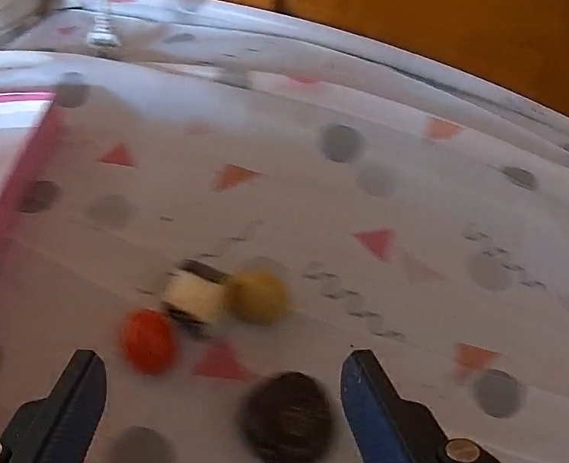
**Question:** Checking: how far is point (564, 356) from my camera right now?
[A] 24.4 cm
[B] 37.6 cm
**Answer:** A

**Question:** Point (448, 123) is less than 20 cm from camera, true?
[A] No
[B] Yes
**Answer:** A

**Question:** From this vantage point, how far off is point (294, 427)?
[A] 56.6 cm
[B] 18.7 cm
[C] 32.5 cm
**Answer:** B

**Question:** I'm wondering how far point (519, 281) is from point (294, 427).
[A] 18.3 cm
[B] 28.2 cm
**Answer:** A

